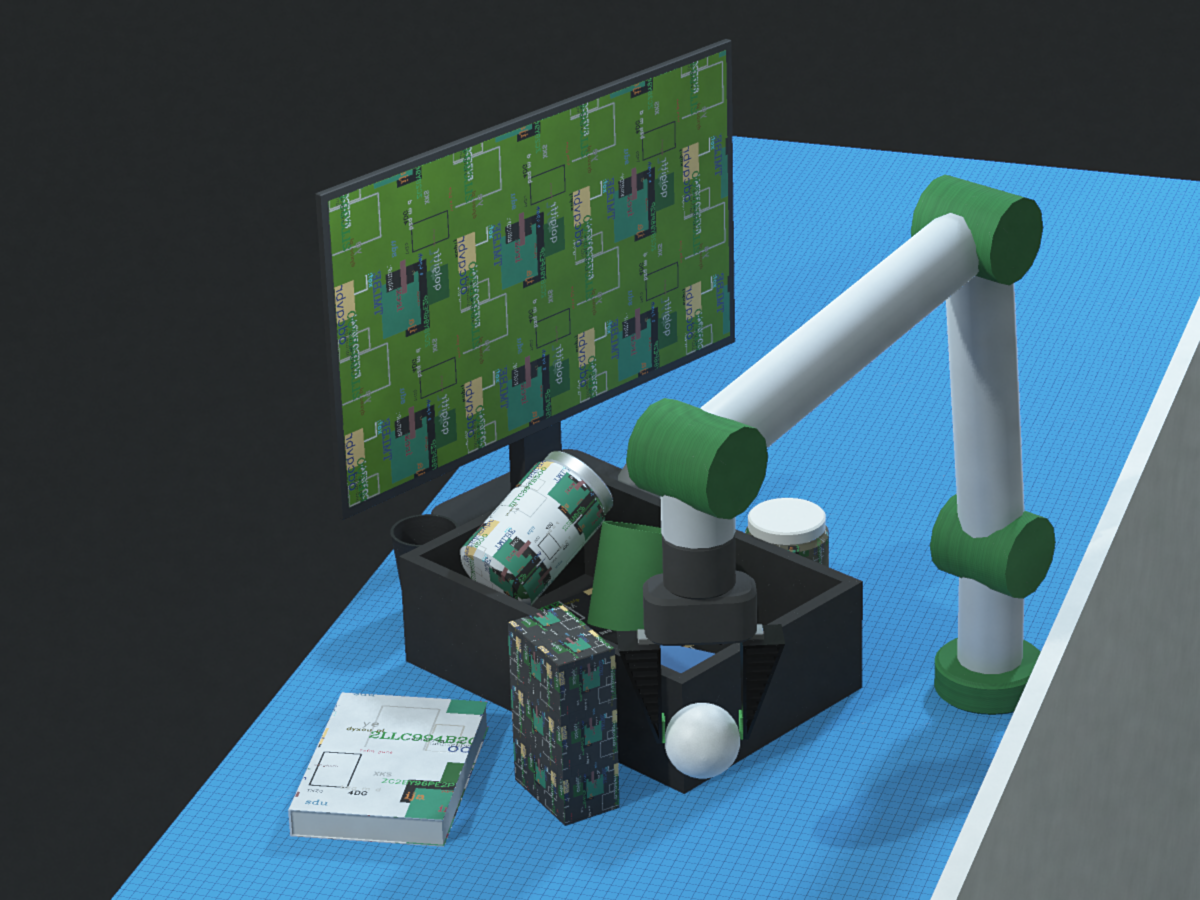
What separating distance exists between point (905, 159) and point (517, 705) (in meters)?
1.618

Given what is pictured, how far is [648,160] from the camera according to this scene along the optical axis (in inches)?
149.57

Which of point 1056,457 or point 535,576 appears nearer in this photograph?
point 535,576

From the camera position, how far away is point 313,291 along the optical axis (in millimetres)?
6467

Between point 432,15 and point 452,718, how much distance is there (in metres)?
4.525

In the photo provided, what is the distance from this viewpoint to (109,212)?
682.8 cm

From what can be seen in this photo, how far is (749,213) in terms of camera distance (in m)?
4.584

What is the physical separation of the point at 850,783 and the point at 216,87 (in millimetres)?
4331

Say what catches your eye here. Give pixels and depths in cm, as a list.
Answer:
- ball [702,740]: 311.4 cm
- book [390,770]: 333.8 cm

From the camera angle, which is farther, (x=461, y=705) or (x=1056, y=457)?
(x=1056, y=457)

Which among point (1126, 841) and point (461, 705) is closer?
point (461, 705)

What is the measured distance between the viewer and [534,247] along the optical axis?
3.715 m

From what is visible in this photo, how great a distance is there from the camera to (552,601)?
3.675m

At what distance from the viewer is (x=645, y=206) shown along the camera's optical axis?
12.527 feet

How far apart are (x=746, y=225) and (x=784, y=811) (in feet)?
4.555

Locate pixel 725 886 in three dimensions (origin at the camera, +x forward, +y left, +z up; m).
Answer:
(3.200, -0.113, -0.393)

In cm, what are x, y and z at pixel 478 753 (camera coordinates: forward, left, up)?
(341.5, 11.7, -29.1)

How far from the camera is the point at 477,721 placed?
11.198 ft
